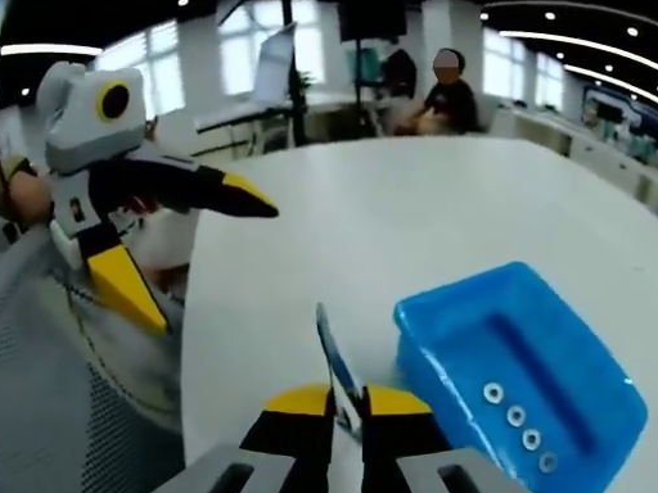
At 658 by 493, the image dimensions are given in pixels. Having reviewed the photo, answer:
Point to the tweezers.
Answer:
[336, 362]

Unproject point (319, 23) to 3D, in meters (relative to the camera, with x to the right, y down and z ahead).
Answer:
(-0.195, -3.168, 2.901)

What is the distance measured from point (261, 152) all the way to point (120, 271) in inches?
78.09

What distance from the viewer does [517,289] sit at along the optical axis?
0.576 feet

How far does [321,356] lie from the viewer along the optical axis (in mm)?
191

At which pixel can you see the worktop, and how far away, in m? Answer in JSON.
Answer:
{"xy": [445, 208], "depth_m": 0.367}

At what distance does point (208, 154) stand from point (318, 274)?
153.20 inches

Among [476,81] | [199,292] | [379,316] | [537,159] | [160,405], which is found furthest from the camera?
[476,81]

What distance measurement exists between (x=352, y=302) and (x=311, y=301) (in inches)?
1.44

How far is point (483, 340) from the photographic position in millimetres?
181

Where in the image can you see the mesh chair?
(34, 362)

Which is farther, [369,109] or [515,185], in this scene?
[369,109]

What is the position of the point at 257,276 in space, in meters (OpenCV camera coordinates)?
(-0.072, 0.030, 0.268)

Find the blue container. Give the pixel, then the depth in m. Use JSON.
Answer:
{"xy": [458, 295], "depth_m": 0.168}

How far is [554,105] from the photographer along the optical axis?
320.9cm

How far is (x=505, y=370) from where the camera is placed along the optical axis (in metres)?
0.156

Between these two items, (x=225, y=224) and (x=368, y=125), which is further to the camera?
(x=368, y=125)

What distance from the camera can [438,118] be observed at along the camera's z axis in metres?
1.746

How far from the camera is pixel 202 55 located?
2777mm

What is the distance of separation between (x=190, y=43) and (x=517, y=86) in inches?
221.10

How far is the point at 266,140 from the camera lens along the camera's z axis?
1.913 metres
